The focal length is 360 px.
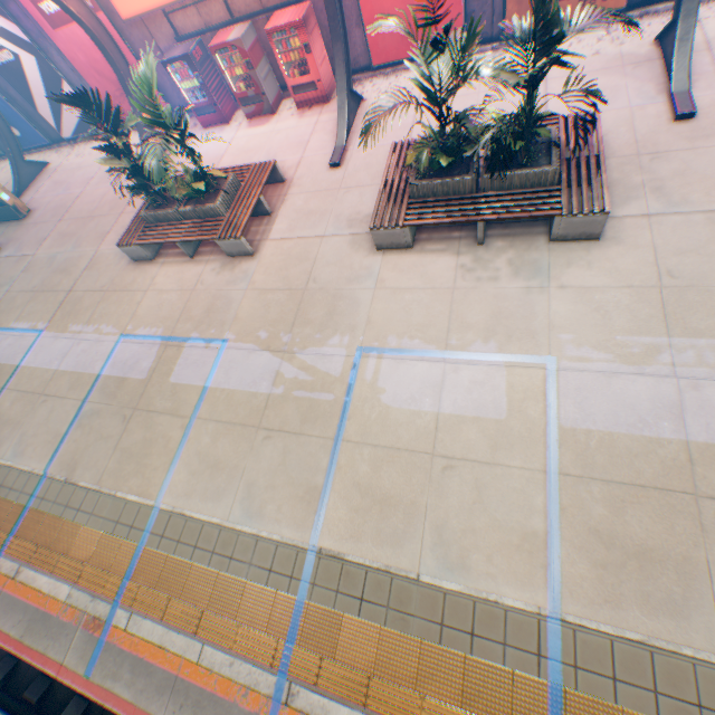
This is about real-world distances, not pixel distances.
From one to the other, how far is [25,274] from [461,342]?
537 inches

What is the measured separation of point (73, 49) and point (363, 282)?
13.9 meters

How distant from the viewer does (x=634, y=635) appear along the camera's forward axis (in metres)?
3.76

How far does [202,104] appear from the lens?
1168 centimetres

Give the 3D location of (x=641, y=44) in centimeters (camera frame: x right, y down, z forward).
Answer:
(637, -703, 802)

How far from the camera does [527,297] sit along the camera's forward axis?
591cm

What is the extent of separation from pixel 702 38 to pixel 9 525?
56.2 feet

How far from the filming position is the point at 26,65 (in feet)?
41.9

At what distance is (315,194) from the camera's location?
29.2 feet

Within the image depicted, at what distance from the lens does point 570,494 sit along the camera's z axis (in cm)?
447

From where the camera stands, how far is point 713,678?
347cm

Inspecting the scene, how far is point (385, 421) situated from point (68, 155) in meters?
18.6

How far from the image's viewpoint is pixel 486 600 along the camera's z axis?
13.9 ft

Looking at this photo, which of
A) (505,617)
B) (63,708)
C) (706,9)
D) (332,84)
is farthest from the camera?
(332,84)

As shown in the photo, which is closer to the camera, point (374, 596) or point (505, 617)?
point (505, 617)

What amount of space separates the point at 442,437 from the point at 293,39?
11184 mm

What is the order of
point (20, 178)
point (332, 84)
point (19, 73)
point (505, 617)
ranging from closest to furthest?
point (505, 617) < point (332, 84) < point (19, 73) < point (20, 178)

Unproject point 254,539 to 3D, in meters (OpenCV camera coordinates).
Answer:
(-1.55, 2.73, 5.38)

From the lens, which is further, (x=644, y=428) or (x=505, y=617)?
(x=644, y=428)

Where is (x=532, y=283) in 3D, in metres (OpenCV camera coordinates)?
(2.94, -1.25, 6.01)

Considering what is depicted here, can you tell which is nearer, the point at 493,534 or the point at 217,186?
the point at 493,534

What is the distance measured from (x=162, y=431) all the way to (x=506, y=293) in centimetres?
676

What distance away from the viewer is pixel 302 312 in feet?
23.6
